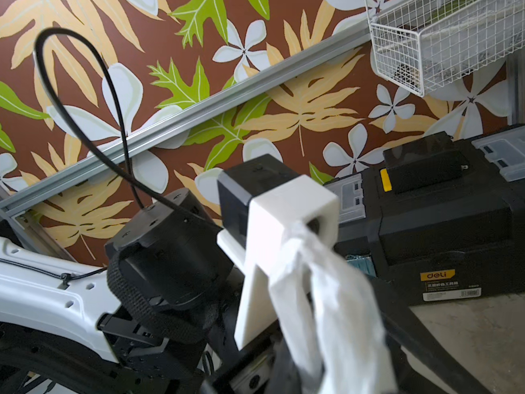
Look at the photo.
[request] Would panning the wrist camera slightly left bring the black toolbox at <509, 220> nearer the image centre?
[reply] no
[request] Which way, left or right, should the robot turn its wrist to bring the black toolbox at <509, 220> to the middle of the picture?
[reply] right
